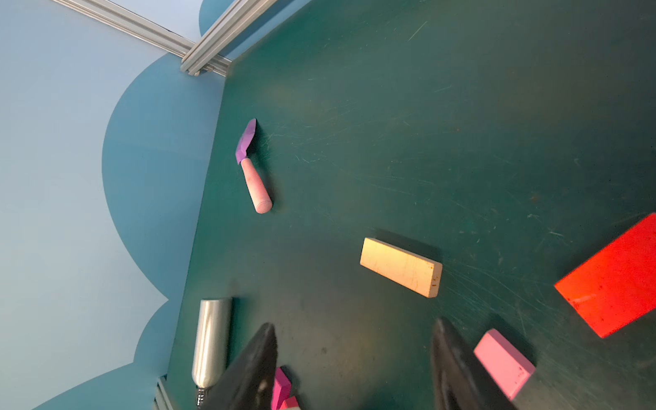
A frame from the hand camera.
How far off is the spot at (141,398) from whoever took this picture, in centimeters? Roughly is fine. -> ~70 cm
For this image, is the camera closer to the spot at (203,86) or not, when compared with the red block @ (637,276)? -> no
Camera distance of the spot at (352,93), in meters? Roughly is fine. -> ~0.33 m
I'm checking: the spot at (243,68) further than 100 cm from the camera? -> no
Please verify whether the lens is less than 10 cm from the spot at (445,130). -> no
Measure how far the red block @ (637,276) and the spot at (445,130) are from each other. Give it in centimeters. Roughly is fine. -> ~15 cm
